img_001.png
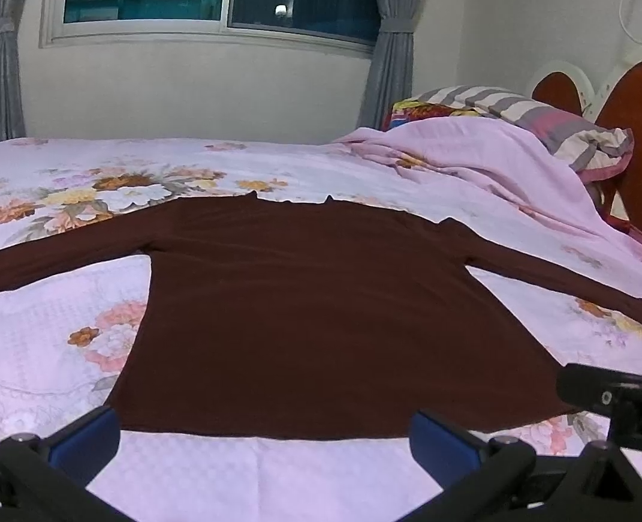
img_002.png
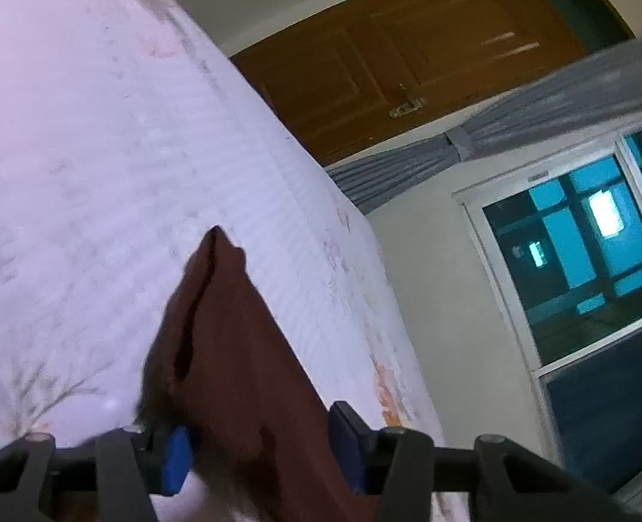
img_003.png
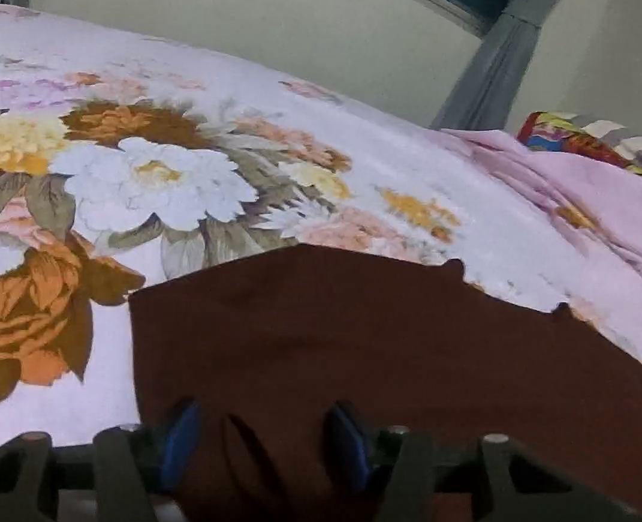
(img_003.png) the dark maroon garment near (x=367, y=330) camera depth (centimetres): 20
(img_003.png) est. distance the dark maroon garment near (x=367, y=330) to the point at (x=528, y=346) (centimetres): 13
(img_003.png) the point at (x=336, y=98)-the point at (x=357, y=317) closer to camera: point at (x=357, y=317)
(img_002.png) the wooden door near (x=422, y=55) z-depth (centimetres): 188
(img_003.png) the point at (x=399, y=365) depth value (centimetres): 19
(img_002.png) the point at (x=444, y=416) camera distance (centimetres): 176
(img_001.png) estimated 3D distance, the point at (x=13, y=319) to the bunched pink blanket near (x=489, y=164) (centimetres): 100
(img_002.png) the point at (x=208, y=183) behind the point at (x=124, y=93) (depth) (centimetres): 5
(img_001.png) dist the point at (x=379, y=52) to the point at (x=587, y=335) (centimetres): 184
